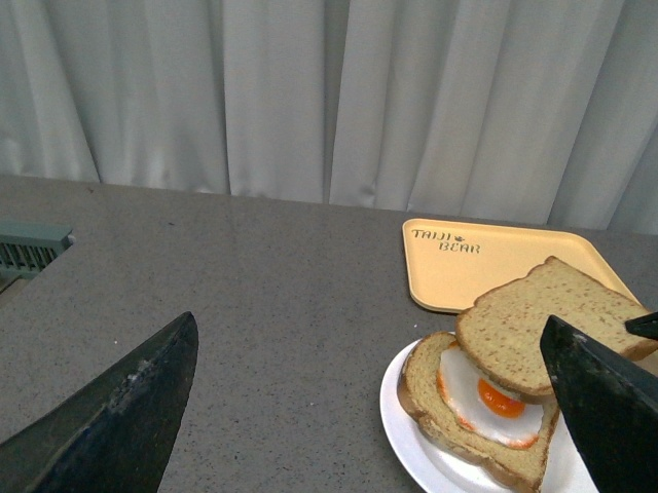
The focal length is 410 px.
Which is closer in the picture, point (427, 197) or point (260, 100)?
point (260, 100)

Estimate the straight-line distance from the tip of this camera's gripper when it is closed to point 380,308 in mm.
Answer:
431

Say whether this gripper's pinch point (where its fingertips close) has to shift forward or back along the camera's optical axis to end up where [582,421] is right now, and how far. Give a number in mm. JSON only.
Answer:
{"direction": "back", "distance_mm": 17}

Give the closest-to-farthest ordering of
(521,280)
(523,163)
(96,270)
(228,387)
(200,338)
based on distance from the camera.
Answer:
1. (521,280)
2. (228,387)
3. (200,338)
4. (96,270)
5. (523,163)

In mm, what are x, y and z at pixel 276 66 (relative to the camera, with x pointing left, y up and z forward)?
(81, 288, 632)

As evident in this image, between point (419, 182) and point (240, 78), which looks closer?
point (240, 78)

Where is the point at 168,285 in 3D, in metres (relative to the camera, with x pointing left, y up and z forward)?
(0.213, -0.043, 0.544)

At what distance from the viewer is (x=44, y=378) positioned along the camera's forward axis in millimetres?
410

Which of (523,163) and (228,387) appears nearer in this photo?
(228,387)

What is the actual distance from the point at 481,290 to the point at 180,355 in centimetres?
54.1

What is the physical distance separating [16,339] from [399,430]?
0.42 metres

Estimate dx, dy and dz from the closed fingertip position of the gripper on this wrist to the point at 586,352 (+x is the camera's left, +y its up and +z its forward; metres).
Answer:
(-0.042, -0.002, -0.019)

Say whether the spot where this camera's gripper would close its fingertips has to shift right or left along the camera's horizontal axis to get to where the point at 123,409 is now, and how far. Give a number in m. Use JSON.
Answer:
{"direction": "left", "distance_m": 0.045}

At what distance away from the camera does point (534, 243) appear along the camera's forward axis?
0.69 meters

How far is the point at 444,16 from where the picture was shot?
0.58m

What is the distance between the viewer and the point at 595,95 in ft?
2.10

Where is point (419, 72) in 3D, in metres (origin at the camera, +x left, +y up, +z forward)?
(-0.139, 0.275, 0.623)

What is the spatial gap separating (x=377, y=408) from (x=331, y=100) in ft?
1.59

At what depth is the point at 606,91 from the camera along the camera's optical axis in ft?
2.07

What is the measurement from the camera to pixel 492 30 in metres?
0.57

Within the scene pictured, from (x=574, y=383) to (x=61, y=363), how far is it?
0.48 metres

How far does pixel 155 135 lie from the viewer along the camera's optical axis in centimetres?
73.6

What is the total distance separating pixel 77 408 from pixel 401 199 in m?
0.71

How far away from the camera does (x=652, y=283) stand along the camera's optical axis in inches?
23.95

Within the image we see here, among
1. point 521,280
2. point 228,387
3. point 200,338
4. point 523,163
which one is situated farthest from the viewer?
point 523,163

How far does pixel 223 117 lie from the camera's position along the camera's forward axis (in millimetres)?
708

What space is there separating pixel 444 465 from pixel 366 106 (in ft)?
1.69
